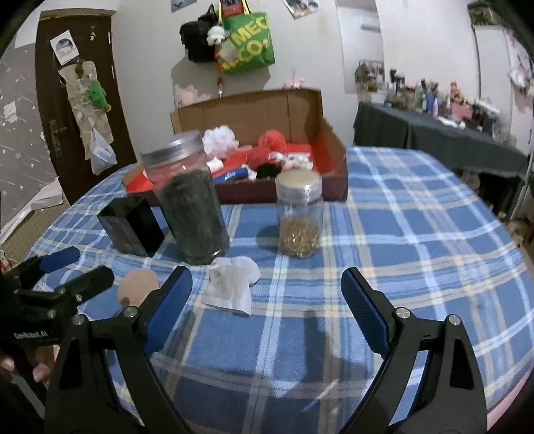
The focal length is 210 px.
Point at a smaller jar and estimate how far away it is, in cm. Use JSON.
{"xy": [299, 189], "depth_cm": 16.0}
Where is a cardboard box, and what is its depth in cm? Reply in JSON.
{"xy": [293, 112], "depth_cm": 43.5}
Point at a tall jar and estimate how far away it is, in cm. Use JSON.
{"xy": [177, 169], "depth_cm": 14.7}
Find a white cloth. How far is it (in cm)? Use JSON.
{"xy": [230, 276], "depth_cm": 16.9}
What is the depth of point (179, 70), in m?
1.115
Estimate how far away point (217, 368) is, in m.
0.116
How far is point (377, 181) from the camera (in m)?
0.302
